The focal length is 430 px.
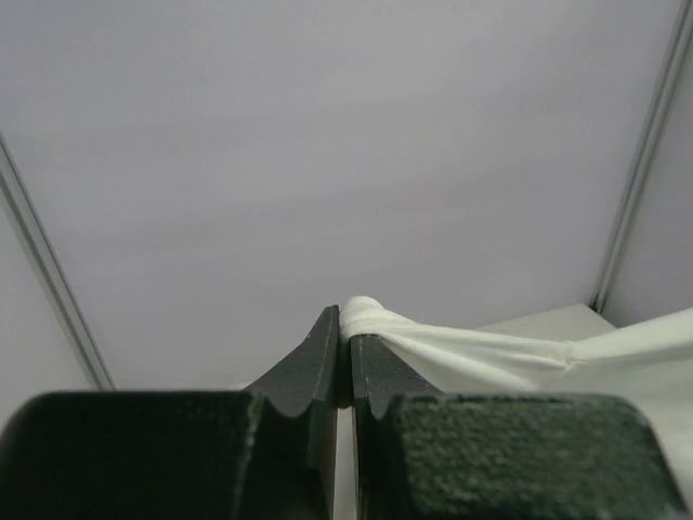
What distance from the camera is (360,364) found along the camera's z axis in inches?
3.64

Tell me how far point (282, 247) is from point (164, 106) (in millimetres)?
307

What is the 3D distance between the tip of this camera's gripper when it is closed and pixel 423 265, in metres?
0.79

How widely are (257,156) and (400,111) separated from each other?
260 mm

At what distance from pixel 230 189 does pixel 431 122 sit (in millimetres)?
378

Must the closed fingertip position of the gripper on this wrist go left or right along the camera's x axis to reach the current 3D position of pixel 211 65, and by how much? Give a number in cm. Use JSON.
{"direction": "left", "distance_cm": 20.3}

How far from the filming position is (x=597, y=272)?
43.02 inches

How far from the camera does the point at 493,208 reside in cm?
89.8

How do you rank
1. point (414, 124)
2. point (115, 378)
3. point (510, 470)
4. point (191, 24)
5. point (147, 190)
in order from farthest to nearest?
1. point (115, 378)
2. point (414, 124)
3. point (147, 190)
4. point (191, 24)
5. point (510, 470)

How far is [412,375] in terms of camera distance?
0.283 ft

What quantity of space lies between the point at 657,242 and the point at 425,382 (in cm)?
112.7

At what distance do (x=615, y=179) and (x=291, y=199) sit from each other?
73.6cm

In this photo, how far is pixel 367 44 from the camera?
675 mm

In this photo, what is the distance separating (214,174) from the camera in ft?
2.32

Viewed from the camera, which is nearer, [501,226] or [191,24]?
[191,24]

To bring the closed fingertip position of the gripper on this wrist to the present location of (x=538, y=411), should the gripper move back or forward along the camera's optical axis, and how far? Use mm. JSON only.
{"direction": "back", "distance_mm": 116}

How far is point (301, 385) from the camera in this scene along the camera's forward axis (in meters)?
0.08

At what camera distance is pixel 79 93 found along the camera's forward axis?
1.966 ft

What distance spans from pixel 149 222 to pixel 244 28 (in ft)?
1.13

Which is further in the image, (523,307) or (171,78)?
(523,307)

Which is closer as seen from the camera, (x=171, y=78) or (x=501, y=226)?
(x=171, y=78)

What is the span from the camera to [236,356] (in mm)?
904

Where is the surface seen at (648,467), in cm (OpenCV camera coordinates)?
(2.2, 1.5, 3.1)

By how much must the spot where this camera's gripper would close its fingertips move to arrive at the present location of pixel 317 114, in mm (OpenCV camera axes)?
(-50, -271, 556)

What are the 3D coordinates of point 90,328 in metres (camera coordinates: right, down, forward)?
(-0.479, 0.115, 0.780)

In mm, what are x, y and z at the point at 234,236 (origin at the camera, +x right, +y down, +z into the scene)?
(-208, -55, 771)

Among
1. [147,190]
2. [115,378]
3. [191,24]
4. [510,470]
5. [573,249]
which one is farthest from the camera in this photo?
[573,249]
